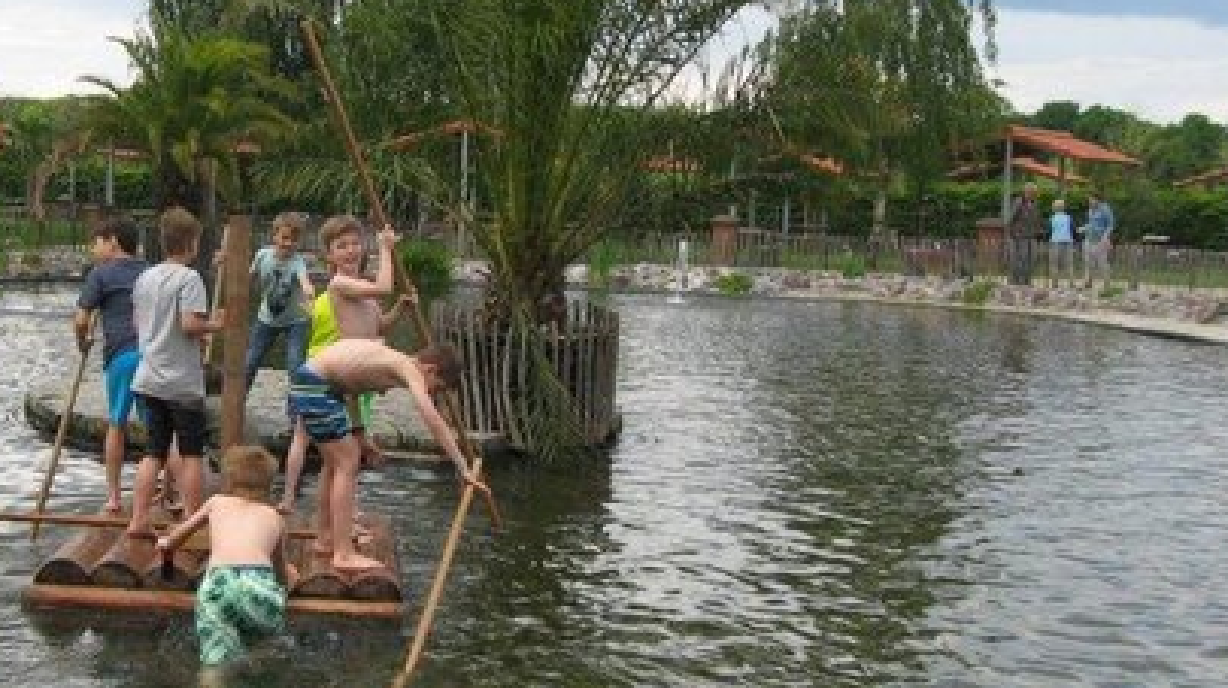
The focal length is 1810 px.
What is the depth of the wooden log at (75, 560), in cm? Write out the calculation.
Edges: (33, 581), (117, 532)
Actual size ≈ 42.2 cm
Size in pixels = √((117 − 33)² + (581 − 532)²) = 97 px
Depth = focal length × actual size ÷ size in pixels = 1810 × 42.2 ÷ 97 = 787.4 cm
